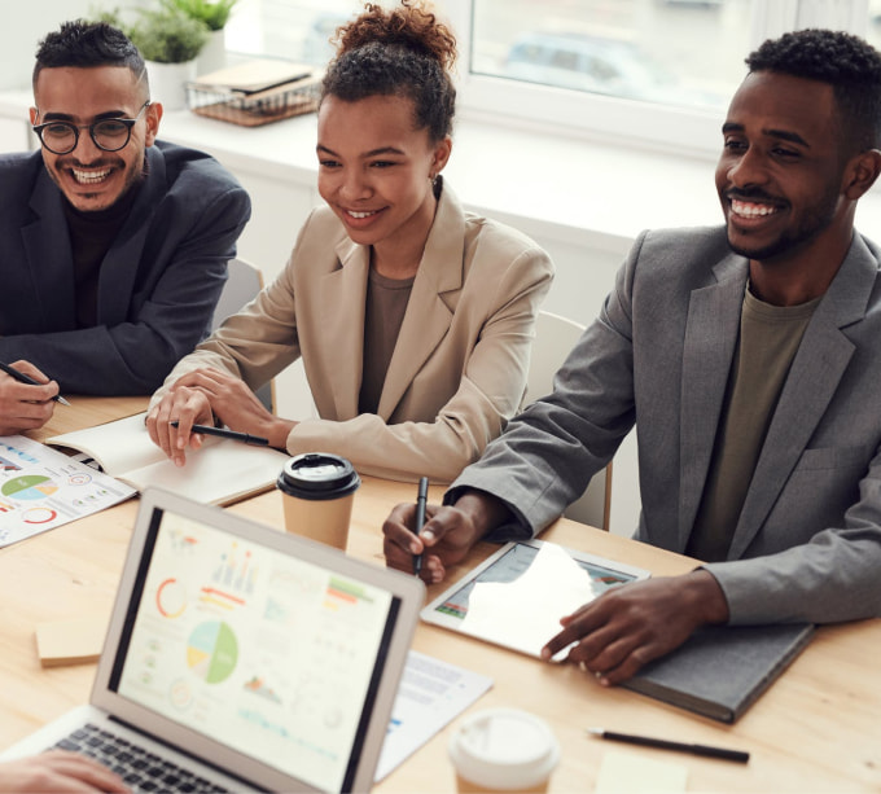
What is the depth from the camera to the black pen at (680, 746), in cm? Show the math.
Opposite edges: (589, 732), (749, 758)
Physical size across the line of sight ≈ 15.6 cm
Size in the image = √((749 − 589)² + (758 − 732)²) = 162 px
Focal length ≈ 1150 px
Distance = focal length × physical size / size in the image = 1150 × 15.6 / 162 = 110.7 cm
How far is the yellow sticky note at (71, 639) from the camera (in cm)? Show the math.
Opposite edges: (35, 642), (105, 636)
Physical size across the line of sight ≈ 7.6 cm
Size in the image = √((105 − 35)² + (642 − 636)²) = 70 px
Distance = focal length × physical size / size in the image = 1150 × 7.6 / 70 = 124.9 cm
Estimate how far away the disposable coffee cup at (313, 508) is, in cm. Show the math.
Opposite edges: (328, 453), (329, 546)
Physical size across the line of sight ≈ 11.1 cm
Size in the image = √((329 − 328)² + (546 − 453)²) = 93 px
Distance = focal length × physical size / size in the image = 1150 × 11.1 / 93 = 137.3 cm
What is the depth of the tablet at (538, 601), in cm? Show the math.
Opposite edges: (421, 618), (646, 573)
Physical size across the line of sight ≈ 27.5 cm
Size in the image = √((646 − 421)² + (618 − 573)²) = 229 px
Distance = focal length × physical size / size in the image = 1150 × 27.5 / 229 = 138.1 cm
